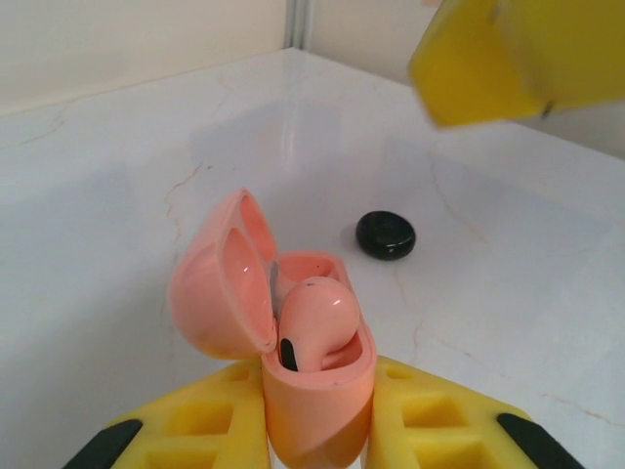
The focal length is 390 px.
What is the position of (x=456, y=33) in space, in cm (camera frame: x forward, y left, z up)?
(7.1, -2.7, 3.8)

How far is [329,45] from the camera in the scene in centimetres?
75.3

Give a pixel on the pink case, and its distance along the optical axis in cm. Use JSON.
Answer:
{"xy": [316, 405], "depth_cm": 6.3}

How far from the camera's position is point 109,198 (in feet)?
1.078

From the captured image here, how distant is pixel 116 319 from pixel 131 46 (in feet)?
1.448

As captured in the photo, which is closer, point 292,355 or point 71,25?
point 292,355

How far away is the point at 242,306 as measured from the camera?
6.8 cm

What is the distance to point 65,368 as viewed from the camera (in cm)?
21.1

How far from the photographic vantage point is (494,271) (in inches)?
12.28

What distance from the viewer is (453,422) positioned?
0.065 meters

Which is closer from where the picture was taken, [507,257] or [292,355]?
[292,355]

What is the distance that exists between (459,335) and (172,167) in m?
0.297

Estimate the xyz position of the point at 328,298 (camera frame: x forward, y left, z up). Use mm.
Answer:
(74, -3, -12)

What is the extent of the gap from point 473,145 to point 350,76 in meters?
0.255

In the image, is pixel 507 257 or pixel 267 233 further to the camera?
pixel 507 257

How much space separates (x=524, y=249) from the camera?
339 millimetres

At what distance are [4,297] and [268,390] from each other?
258mm

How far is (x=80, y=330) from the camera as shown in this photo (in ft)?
0.755
